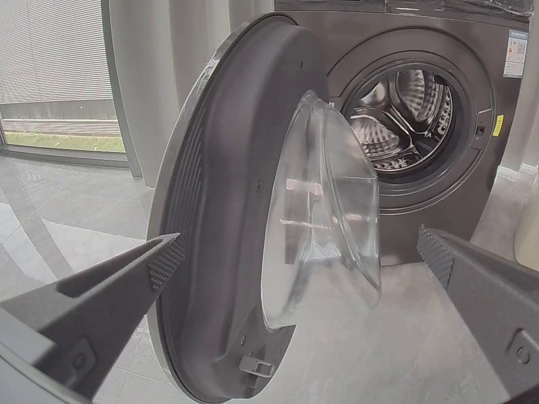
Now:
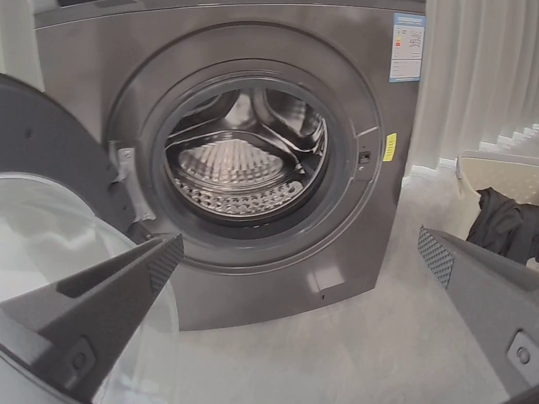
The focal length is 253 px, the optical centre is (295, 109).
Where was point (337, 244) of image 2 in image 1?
[451, 199]
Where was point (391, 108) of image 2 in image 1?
[502, 96]
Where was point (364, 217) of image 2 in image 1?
[471, 180]
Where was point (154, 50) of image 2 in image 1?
[366, 38]
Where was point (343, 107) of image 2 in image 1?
[471, 91]
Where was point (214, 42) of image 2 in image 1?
[402, 37]
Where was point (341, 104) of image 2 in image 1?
[471, 88]
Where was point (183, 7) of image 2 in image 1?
[388, 13]
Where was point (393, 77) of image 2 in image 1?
[506, 74]
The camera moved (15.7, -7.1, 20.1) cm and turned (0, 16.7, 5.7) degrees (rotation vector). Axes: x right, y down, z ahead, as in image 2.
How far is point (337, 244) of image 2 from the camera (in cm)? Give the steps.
Match in image 1: (451, 199)
Lens distortion: too large to triangulate
Depth ≈ 48.3 cm
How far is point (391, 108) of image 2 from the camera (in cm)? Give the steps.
Match in image 1: (502, 96)
Lens distortion: too large to triangulate
Depth ≈ 40.9 cm
